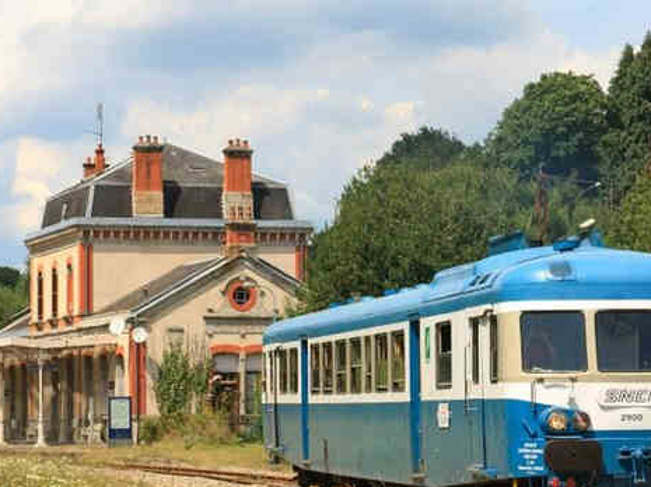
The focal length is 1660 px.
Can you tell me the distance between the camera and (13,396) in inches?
2793

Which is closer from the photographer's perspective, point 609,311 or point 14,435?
point 609,311

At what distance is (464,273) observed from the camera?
19279mm

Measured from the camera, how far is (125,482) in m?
25.9

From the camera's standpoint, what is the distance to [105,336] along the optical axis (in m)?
55.6

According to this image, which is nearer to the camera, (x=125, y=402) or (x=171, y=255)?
(x=125, y=402)

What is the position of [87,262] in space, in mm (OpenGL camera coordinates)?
(-8967, -713, -62445)

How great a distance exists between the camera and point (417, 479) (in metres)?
20.2

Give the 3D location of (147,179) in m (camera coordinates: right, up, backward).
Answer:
(-6.81, 2.44, -63.59)

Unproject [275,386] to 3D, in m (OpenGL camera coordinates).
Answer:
(-0.87, -2.48, -28.57)

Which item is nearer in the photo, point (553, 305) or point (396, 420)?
point (553, 305)

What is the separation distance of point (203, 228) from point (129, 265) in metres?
3.34

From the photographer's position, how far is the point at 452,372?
1861 centimetres

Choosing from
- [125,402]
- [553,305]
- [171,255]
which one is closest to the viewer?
[553,305]

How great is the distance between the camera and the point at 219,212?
213 feet

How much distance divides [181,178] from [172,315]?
38.2 feet

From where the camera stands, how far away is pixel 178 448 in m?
45.9

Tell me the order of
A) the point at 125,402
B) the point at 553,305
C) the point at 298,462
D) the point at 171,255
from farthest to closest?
1. the point at 171,255
2. the point at 125,402
3. the point at 298,462
4. the point at 553,305

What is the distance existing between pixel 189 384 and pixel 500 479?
123 feet

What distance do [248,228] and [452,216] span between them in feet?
53.9

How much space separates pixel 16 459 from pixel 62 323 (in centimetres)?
3259

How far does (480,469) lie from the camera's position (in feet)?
58.0

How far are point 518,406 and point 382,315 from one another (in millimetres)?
4913
